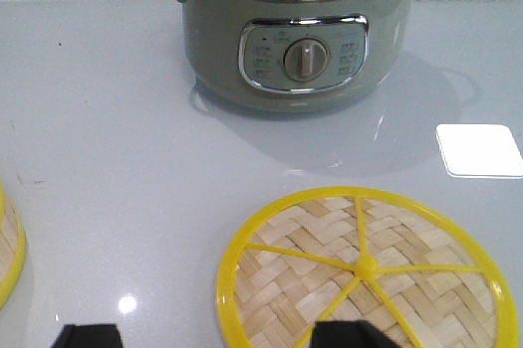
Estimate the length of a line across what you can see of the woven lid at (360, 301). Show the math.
Actual size ~ 21.7 cm
Opposite edges: (222, 324), (503, 279)
Apparent size = sqrt((503 - 222)**2 + (324 - 279)**2) = 285 px
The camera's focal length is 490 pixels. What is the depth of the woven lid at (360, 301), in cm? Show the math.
Depth = focal length * actual size / apparent size = 490 * 21.7 / 285 = 37.3 cm
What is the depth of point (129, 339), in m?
0.38
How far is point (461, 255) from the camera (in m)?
0.39
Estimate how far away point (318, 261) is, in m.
0.38
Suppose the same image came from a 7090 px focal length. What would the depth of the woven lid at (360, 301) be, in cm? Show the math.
Depth = focal length * actual size / apparent size = 7090 * 21.7 / 285 = 539.8 cm
